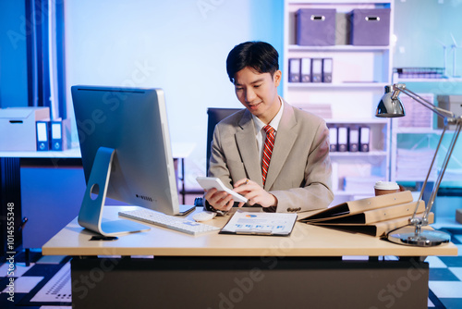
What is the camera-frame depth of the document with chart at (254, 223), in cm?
172.4
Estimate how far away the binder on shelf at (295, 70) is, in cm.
411.7
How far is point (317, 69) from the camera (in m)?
4.129
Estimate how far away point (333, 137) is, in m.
4.160
